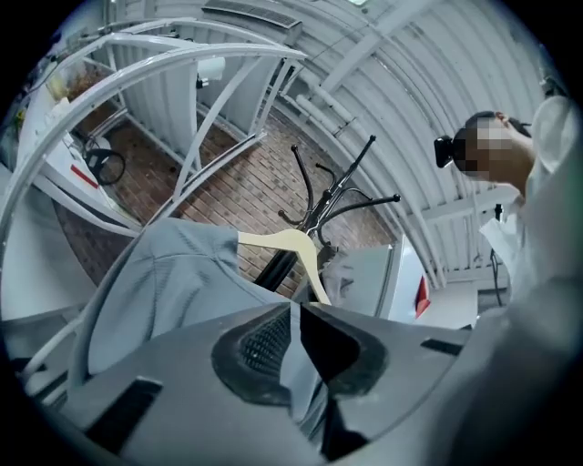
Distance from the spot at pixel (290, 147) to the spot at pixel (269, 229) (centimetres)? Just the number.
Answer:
79
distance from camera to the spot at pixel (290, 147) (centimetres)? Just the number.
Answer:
111
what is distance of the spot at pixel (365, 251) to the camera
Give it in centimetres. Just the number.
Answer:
57
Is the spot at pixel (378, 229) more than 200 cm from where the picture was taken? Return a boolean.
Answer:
false
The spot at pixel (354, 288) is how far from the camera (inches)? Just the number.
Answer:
19
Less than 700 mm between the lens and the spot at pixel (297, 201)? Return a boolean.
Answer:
false
